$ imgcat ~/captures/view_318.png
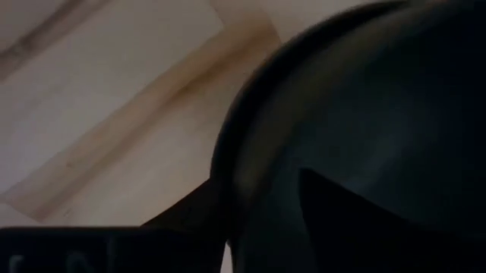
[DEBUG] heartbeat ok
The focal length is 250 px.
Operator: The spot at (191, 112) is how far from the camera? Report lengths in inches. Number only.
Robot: 6.3
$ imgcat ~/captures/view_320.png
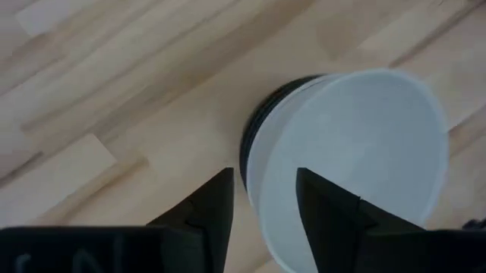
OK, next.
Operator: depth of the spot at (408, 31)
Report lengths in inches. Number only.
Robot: 12.4
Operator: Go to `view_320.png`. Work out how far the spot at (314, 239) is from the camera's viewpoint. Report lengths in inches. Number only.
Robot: 3.4
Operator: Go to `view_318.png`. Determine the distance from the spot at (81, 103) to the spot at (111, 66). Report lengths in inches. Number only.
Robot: 1.1
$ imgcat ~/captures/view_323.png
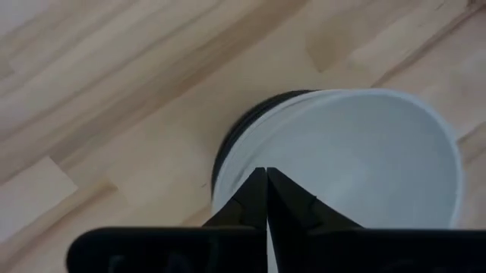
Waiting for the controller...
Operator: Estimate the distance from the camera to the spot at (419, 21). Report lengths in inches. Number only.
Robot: 11.3
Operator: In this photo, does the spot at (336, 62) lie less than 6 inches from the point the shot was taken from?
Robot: No.
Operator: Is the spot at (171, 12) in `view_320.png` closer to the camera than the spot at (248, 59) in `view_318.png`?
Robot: No.
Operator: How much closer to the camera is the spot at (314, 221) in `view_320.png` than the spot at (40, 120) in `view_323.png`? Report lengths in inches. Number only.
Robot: 5.2
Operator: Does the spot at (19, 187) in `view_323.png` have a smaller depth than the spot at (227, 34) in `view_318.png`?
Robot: No.
